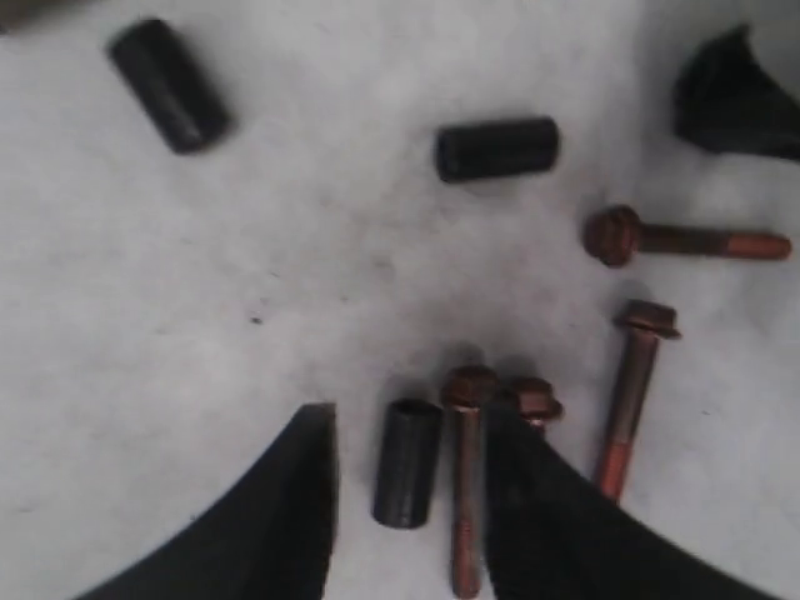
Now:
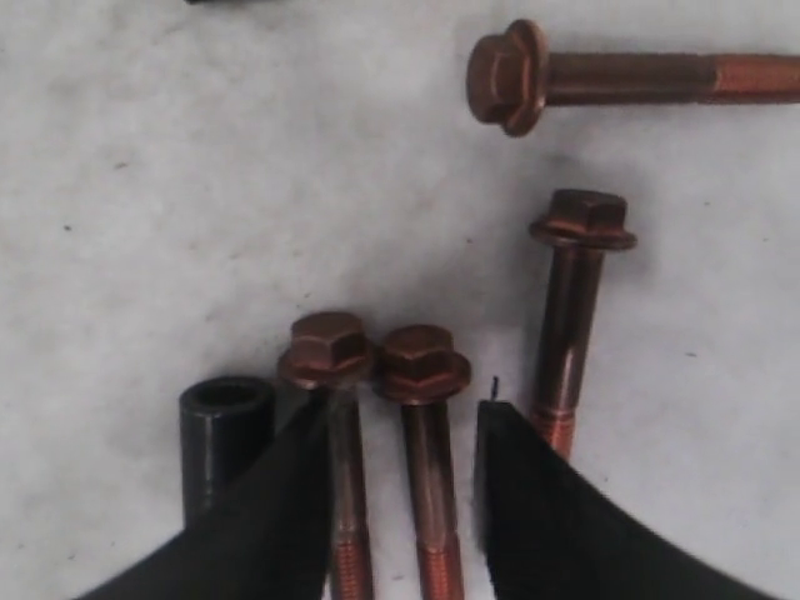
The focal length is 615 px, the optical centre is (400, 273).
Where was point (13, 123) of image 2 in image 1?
[331, 239]
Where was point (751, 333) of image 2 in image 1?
[746, 403]
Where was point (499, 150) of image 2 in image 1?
[598, 274]
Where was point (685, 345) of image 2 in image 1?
[703, 407]
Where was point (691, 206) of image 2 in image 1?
[711, 317]
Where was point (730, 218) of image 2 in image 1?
[735, 326]
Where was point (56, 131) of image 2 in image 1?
[353, 245]
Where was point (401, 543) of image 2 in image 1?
hidden
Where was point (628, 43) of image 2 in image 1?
[677, 217]
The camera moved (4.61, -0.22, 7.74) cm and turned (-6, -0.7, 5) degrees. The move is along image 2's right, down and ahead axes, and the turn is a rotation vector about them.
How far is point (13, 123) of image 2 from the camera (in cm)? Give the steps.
In image 1: (331, 239)
Lens distortion: small
With the camera's turn undone = (331, 239) rotated by (6, 0.7, -5) degrees = (332, 180)
Shift in x = 332 - 13 = 319 px
Pixels from centre = 332 - 400 = -68 px
Depth = (focal length * move right - pixels from centre * move ahead) / shift = (615 * 4.61 - (-68) * 7.74) / 319 = (2835.15 - (-526.32)) / 319 = 3361.47 / 319 = 10.5 cm
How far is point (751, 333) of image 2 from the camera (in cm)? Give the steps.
In image 1: (746, 403)
Lens distortion: small
With the camera's turn undone = (746, 403) rotated by (6, 0.7, -5) degrees = (758, 307)
Shift in y = 307 - 333 = -26 px
Pixels from centre = 307 - 273 = 34 px
Depth = (focal length * move down - pixels from centre * move ahead) / shift = (615 * (-0.22) - 34 * 7.74) / (-26) = (-135.3 - 263.16) / (-26) = -398.46 / (-26) = 15.3 cm
